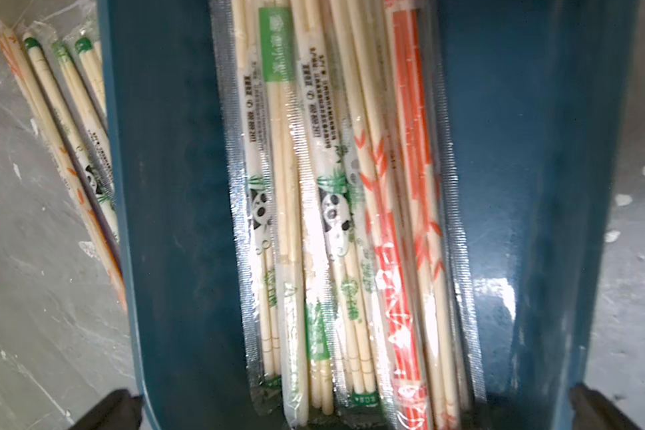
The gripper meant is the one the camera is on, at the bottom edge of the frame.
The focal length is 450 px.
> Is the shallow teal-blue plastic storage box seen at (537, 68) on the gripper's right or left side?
Right.
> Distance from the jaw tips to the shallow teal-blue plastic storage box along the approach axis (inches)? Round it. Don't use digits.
Four inches.
